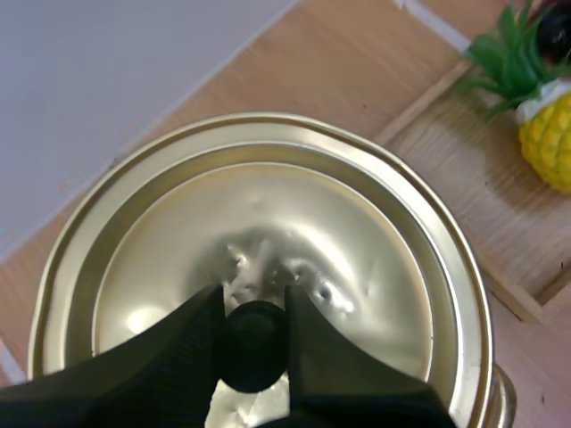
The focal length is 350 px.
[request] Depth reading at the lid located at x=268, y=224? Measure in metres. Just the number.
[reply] 0.143
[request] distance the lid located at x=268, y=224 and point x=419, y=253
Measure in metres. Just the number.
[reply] 0.061
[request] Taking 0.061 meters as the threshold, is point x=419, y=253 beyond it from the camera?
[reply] Yes.
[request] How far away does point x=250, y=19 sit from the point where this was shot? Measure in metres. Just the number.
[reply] 0.313
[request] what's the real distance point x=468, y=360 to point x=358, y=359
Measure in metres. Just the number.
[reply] 0.078
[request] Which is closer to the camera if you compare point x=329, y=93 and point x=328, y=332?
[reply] point x=328, y=332
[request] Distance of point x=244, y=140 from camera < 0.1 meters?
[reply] No.
